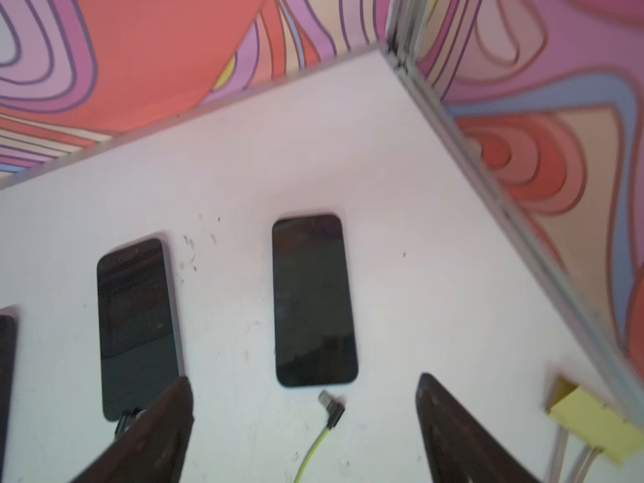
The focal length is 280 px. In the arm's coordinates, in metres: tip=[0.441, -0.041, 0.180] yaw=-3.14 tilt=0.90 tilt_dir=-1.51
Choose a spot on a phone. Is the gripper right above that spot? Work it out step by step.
Phone: pixel (316, 349)
Going straight down, the gripper lands at: (320, 379)
Gap right in the image ≈ -0.003 m
Gap up in the image ≈ 0.023 m
Image right, in the arm's axes = (cos(yaw), sin(yaw)) = (cos(-3.14), sin(-3.14)) = (-1.000, -0.002)
Image up, in the arm's axes = (-sin(yaw), cos(yaw)) = (0.002, -1.000)
Move = gap right · image right + gap up · image up = -0.003 · (-1.000, -0.002) + 0.023 · (0.002, -1.000) = (0.003, -0.023) m
Target = tip + move = (0.441, -0.041) + (0.003, -0.023) = (0.444, -0.064) m
Length of the move = √(0.003² + (-0.023)²) = 0.023 m
Lined up (within 0.02 m)? 0.023 ≥ 0.02, so no
